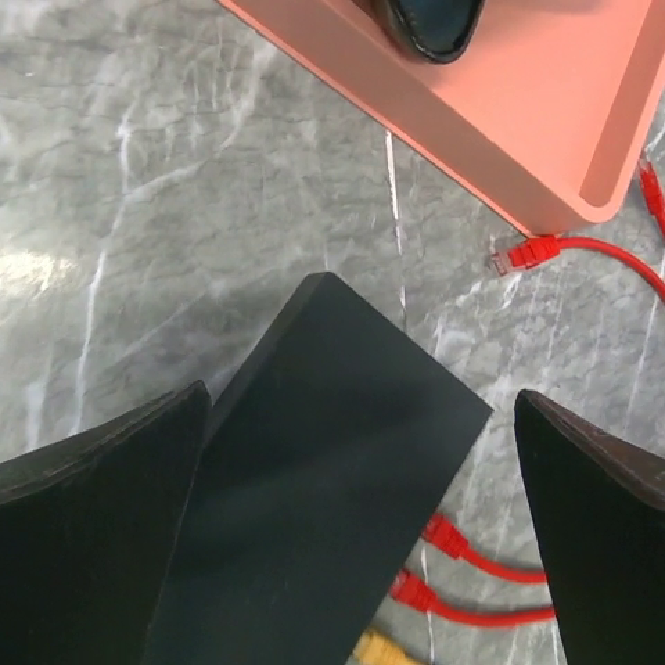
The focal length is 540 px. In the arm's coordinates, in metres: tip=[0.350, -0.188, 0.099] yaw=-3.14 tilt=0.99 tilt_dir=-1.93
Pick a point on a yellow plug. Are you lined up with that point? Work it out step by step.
Yellow plug: pixel (374, 643)
Where the gripper would land if it went straight down: (292, 385)
Gap right in the image ≈ 0.044 m
Gap up in the image ≈ -0.113 m
Image right, in the arm's axes = (cos(yaw), sin(yaw)) = (cos(-3.14), sin(-3.14)) = (-1.000, -0.002)
Image up, in the arm's axes = (-sin(yaw), cos(yaw)) = (0.002, -1.000)
Move = gap right · image right + gap up · image up = 0.044 · (-1.000, -0.002) + (-0.113) · (0.002, -1.000) = (-0.044, 0.113) m
Goal = tip + move = (0.350, -0.188) + (-0.044, 0.113) = (0.306, -0.075) m
Distance to move = √((-0.044)² + 0.113²) = 0.121 m
Lined up (within 0.02 m)? 0.121 ≥ 0.02, so no
